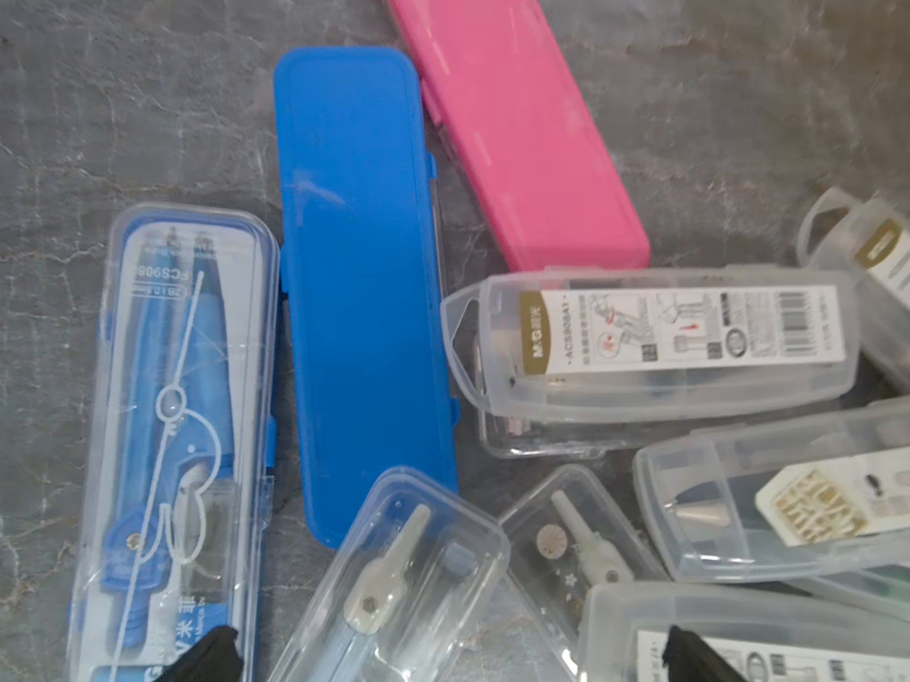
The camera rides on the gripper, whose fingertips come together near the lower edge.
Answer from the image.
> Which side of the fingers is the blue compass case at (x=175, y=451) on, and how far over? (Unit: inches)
3.3 to the left
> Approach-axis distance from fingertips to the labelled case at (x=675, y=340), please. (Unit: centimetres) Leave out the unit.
6.4
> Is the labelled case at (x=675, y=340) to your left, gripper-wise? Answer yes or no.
No
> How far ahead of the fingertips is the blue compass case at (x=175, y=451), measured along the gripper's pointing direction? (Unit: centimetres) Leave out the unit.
5.3
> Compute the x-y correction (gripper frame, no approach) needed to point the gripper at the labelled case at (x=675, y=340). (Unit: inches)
2.6 to the right / 1.6 up
